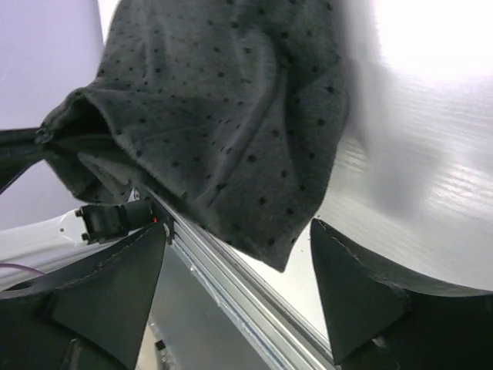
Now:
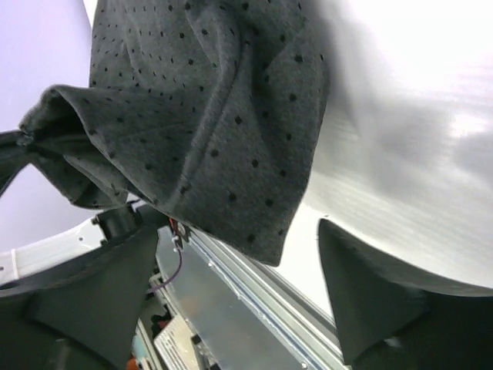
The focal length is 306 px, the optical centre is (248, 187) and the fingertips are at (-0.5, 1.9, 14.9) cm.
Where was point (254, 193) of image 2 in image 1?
[279, 200]
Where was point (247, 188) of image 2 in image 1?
[274, 195]
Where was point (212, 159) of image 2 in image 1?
[249, 163]
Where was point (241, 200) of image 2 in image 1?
[268, 205]
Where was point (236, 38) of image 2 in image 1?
[276, 61]
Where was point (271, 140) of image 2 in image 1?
[294, 157]
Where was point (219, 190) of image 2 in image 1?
[253, 191]
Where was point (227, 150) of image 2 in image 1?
[264, 158]
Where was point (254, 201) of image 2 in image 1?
[278, 208]
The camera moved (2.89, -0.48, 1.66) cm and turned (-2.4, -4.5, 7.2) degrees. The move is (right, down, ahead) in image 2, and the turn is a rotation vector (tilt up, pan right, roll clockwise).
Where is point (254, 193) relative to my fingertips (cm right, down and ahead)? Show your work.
Match in image 1: (279, 200)
Lens distortion: small
Corrected for the turn = (279, 200) rotated by (2.4, 4.5, -7.2) degrees = (304, 182)
Parallax in x = 304 - 254 = 50 px
Pixels from centre = 304 - 248 = 56 px
Depth = (focal length * move right - pixels from centre * move ahead) / parallax = (306 * 2.89 - 56 * 1.66) / 50 = (884.34 - 92.96) / 50 = 791.38 / 50 = 15.8 cm
Right of the camera = (x - centre x) * depth / focal length = (254 - 248) * 15.8 / 306 = 0.3 cm
Down from the camera = (y - centre y) * depth / focal length = (193 - 187) * 15.8 / 306 = 0.3 cm
Offset = (right, down, depth) - fingertips = (0.3, 0.3, 15.8) - (-0.5, 1.9, 14.9) = (0.8, -1.6, 0.9) cm
Would the fingertips close on that exact spot? no
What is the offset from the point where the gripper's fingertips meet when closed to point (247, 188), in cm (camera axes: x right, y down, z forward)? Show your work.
Match in image 1: (274, 195)
Lens distortion: small
Corrected for the turn = (274, 195) rotated by (2.4, 4.5, -7.2) degrees = (298, 177)
Parallax in x = 298 - 247 = 51 px
Pixels from centre = 298 - 248 = 50 px
Depth = (focal length * move right - pixels from centre * move ahead) / parallax = (306 * 2.89 - 50 * 1.66) / 51 = (884.34 - 83) / 51 = 801.34 / 51 = 15.7 cm
Right of the camera = (x - centre x) * depth / focal length = (247 - 248) * 15.7 / 306 = -0.1 cm
Down from the camera = (y - centre y) * depth / focal length = (188 - 187) * 15.7 / 306 = 0.1 cm
Offset = (right, down, depth) - fingertips = (-0.1, 0.1, 15.7) - (-0.5, 1.9, 14.9) = (0.4, -1.8, 0.8) cm
Would the fingertips close on that exact spot? no
